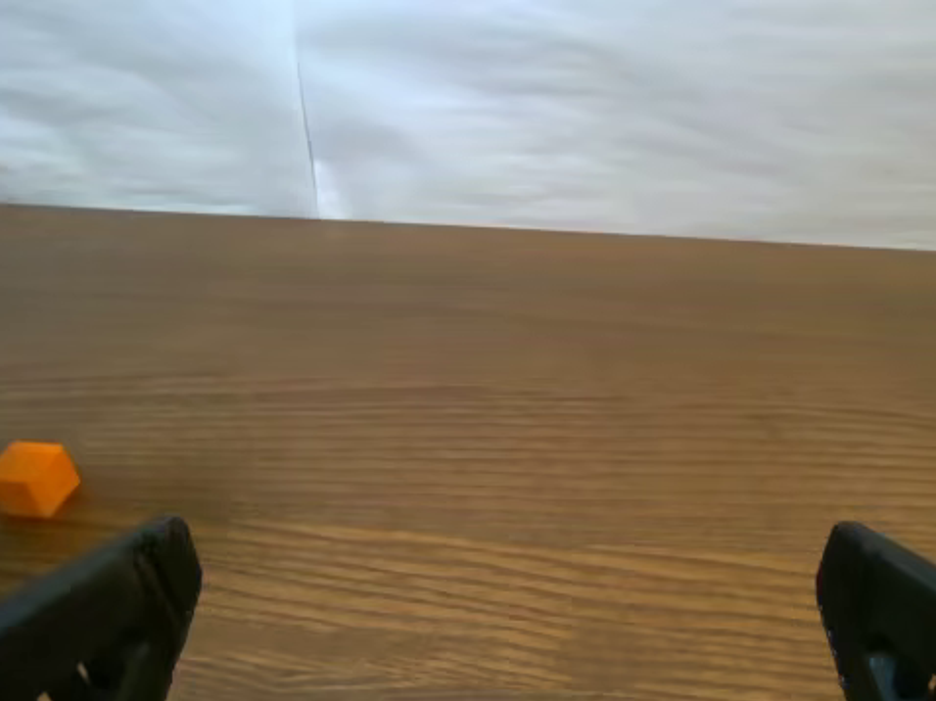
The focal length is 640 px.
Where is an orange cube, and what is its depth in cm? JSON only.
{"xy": [32, 480], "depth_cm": 31.2}
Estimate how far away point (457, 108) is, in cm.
57.6
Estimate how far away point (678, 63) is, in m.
0.540
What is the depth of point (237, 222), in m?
0.632
